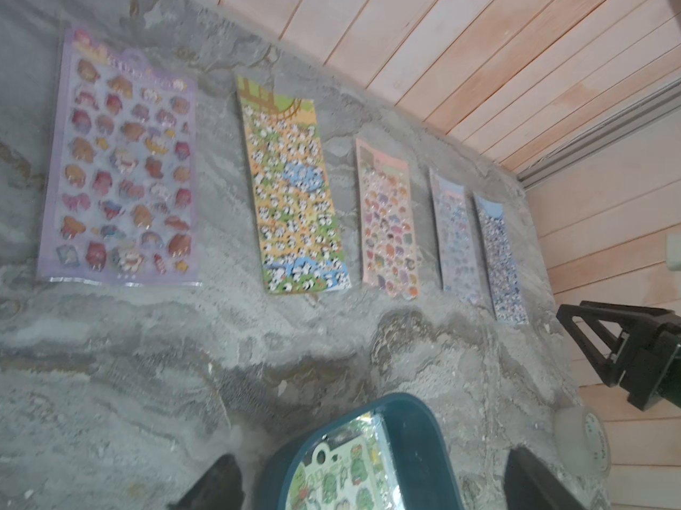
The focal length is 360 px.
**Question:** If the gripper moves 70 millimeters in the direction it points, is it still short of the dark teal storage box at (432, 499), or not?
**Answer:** Yes.

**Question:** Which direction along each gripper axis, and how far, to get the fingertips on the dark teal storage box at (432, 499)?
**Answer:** Right by 5.2 centimeters / down by 23.9 centimeters / forward by 13.9 centimeters.

